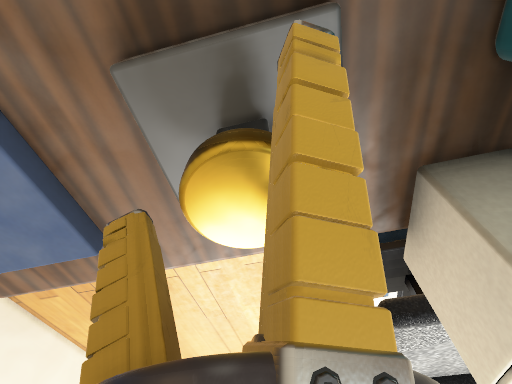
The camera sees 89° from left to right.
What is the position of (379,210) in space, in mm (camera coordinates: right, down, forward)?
(121, 18, 257)

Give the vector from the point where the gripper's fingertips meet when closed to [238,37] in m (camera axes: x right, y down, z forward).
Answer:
(-0.008, -0.087, 0.007)

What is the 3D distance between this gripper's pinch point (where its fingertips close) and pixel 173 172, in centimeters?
8.7

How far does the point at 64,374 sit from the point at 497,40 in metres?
2.65

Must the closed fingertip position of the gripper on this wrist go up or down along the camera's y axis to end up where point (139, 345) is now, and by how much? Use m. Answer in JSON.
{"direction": "down", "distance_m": 0.047}

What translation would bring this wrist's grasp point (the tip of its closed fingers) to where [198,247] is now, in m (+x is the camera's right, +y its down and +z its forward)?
(-0.061, 0.060, 0.142)

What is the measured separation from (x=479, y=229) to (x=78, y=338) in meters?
2.51

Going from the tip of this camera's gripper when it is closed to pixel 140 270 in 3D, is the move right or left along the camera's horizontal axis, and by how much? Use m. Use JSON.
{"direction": "left", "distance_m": 0.045}

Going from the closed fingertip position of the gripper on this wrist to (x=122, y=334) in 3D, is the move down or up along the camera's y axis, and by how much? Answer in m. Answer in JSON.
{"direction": "down", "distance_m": 0.046}

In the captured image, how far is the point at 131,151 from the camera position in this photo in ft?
0.70

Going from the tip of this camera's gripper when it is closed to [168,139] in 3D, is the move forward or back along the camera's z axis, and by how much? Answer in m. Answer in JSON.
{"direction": "forward", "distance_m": 0.043}

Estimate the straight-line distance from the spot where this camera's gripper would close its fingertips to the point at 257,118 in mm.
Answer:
61

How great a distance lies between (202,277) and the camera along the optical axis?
1.52 metres

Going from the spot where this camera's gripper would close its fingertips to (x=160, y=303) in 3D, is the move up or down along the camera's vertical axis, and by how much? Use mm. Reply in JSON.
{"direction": "down", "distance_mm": 40}

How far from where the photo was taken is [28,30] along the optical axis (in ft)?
0.53

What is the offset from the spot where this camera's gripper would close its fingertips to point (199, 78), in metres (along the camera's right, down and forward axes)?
(-0.033, -0.069, 0.020)

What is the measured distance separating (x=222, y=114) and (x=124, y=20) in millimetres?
80

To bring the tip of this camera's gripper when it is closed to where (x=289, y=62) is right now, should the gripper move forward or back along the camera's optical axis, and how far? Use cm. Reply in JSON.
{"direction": "back", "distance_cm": 6.7}

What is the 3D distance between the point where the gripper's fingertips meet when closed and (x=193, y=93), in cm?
7.7

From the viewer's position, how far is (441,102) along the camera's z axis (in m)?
0.20
